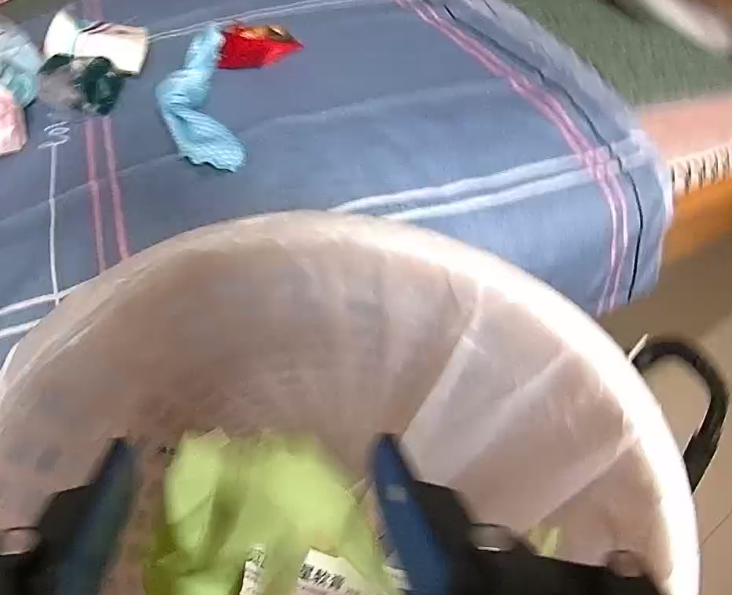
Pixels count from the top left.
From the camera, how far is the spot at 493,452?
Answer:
~19.0 cm.
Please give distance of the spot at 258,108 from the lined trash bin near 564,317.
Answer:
~26.0 cm.
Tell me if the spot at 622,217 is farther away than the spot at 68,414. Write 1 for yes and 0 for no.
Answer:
1
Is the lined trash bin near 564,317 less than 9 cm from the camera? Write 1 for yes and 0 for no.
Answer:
0
